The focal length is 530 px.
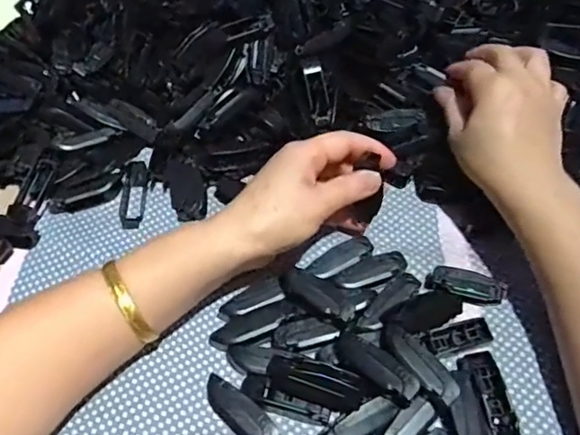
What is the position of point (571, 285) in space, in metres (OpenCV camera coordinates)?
(0.169, 0.041, 0.320)

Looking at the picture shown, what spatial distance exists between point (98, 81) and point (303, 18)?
0.178m

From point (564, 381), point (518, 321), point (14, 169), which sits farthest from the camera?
point (14, 169)

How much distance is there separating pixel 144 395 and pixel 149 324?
2.22 inches

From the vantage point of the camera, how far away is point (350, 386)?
307 millimetres

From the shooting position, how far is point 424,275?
37.4 centimetres

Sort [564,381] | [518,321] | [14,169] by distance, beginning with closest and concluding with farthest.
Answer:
[564,381], [518,321], [14,169]

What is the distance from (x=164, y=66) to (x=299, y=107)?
0.121m

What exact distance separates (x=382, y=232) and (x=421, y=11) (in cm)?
19.4

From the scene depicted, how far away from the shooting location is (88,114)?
440mm

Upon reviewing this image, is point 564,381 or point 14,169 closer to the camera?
point 564,381

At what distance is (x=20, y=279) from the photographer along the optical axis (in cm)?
37.7

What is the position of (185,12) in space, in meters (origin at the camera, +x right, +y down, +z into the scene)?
(-0.086, -0.169, 0.438)

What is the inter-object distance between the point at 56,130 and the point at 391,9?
0.949ft

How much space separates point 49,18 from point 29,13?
19mm

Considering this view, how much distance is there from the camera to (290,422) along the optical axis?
0.324 metres

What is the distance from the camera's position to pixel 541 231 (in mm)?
329

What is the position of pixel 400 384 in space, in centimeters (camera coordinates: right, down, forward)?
(6.2, 9.3, 29.8)

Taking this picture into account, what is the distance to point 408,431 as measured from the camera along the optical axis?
0.303m

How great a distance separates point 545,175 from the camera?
33.5cm

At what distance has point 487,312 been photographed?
358 mm

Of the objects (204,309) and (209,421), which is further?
(204,309)

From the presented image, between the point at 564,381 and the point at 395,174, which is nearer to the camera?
the point at 564,381
